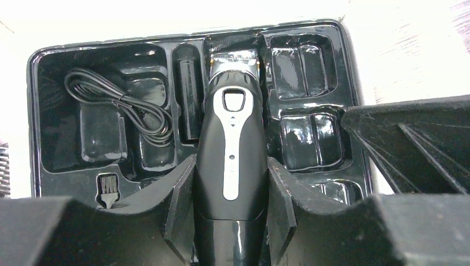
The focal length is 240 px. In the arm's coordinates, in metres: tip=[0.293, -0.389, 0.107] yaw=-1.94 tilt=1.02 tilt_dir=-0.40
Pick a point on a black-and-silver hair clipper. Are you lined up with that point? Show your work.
Black-and-silver hair clipper: at (230, 185)
Where the gripper would land, going straight down: (229, 162)
Error right in the image ≈ -0.001 m
Error up in the image ≈ -0.011 m
Image right, in the arm's axes = (cos(yaw), sin(yaw)) = (cos(-1.94), sin(-1.94)) = (-0.361, -0.933)
Image up, in the arm's axes = (-sin(yaw), cos(yaw)) = (0.933, -0.361)
Move = error right × image right + error up × image up = -0.001 × (-0.361, -0.933) + (-0.011) × (0.933, -0.361) = (-0.010, 0.005) m
New position = tip + move = (0.293, -0.389) + (-0.010, 0.005) = (0.283, -0.384) m
Distance to move = √((-0.010)² + 0.005²) = 0.011 m
Lined up (within 0.02 m)? 0.011 < 0.02, so yes
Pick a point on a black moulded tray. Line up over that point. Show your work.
Black moulded tray: at (88, 144)
Where the gripper would land, going straight down: (229, 162)
Error right in the image ≈ -0.127 m
Error up in the image ≈ 0.018 m
Image right, in the arm's axes = (cos(yaw), sin(yaw)) = (cos(-1.94), sin(-1.94)) = (-0.361, -0.933)
Image up, in the arm's axes = (-sin(yaw), cos(yaw)) = (0.933, -0.361)
Move = error right × image right + error up × image up = -0.127 × (-0.361, -0.933) + 0.018 × (0.933, -0.361) = (0.063, 0.112) m
New position = tip + move = (0.293, -0.389) + (0.063, 0.112) = (0.356, -0.277) m
Distance to move = √(0.063² + 0.112²) = 0.129 m
Lined up already (within 0.02 m)? 0.129 ≥ 0.02, so no
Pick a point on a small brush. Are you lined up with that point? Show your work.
Small brush: at (108, 179)
Where the gripper would land, going straight down: (229, 162)
Error right in the image ≈ -0.091 m
Error up in the image ≈ -0.013 m
Image right, in the arm's axes = (cos(yaw), sin(yaw)) = (cos(-1.94), sin(-1.94)) = (-0.361, -0.933)
Image up, in the arm's axes = (-sin(yaw), cos(yaw)) = (0.933, -0.361)
Move = error right × image right + error up × image up = -0.091 × (-0.361, -0.933) + (-0.013) × (0.933, -0.361) = (0.021, 0.090) m
New position = tip + move = (0.293, -0.389) + (0.021, 0.090) = (0.314, -0.299) m
Distance to move = √(0.021² + 0.090²) = 0.092 m
Lined up (within 0.02 m)? 0.092 ≥ 0.02, so no
